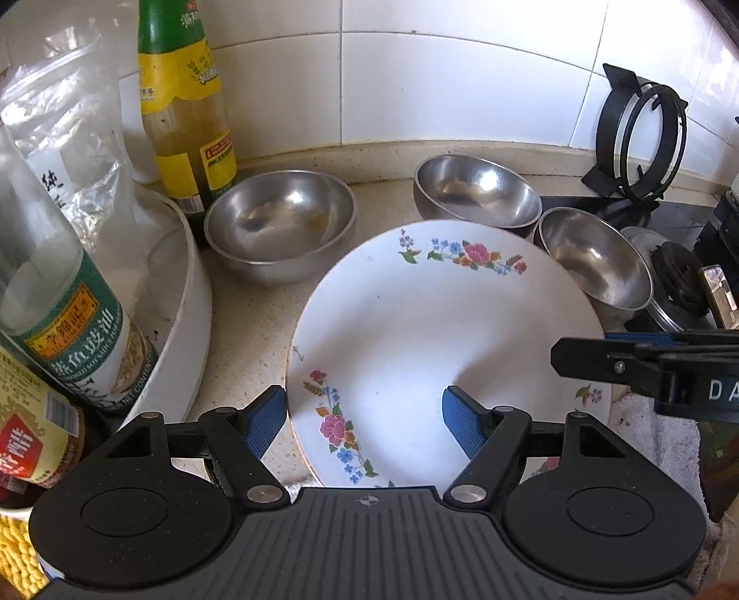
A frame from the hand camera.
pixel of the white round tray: x=183, y=314
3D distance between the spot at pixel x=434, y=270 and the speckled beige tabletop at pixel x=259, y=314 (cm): 13.9
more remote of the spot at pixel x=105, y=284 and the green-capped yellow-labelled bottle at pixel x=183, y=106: green-capped yellow-labelled bottle at pixel x=183, y=106
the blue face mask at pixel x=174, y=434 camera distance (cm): not in the image
